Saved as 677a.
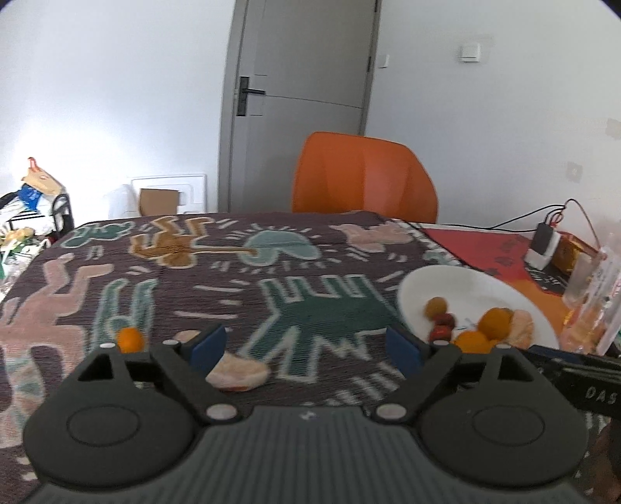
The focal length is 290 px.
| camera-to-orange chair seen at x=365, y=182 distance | 85.4 centimetres |
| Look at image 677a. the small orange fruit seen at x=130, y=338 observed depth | 20.7 centimetres |
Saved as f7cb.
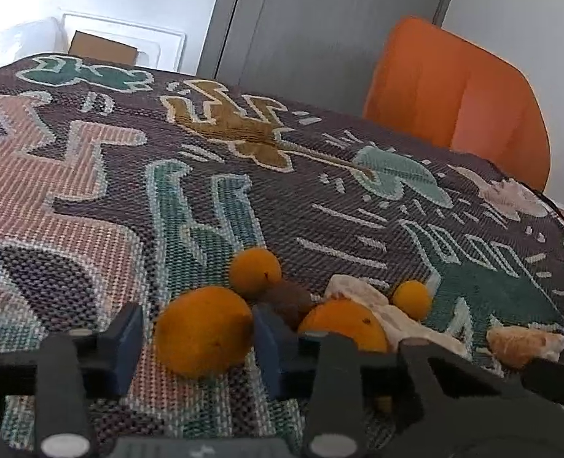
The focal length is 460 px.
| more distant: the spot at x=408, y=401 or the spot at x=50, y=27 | The spot at x=50, y=27 |
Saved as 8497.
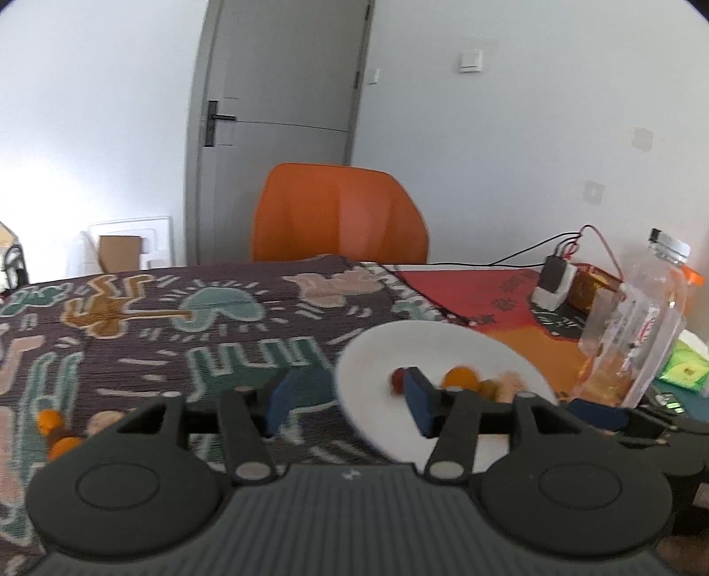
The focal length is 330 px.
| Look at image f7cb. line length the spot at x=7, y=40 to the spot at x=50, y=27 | 19.1 centimetres |
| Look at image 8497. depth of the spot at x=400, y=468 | 6.0 centimetres |
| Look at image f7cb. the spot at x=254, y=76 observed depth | 167.5 centimetres |
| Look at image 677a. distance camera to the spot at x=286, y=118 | 155.0 centimetres |
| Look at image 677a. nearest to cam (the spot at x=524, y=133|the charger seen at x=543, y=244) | The charger seen at x=543, y=244 |
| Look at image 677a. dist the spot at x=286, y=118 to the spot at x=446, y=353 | 170.3 centimetres |
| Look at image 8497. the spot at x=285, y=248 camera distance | 74.8 centimetres |
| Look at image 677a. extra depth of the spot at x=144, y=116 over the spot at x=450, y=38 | 41.8 centimetres |
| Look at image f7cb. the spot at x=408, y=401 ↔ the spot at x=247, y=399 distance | 10.4 centimetres |
